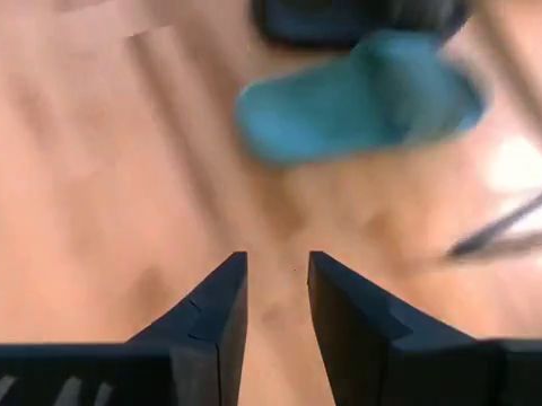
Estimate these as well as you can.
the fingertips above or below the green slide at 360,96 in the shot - below
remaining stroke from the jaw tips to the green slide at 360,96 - 0.266 m
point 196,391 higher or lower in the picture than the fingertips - lower
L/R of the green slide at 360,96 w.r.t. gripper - right
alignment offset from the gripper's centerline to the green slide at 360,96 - right 0.094 m / up 0.030 m
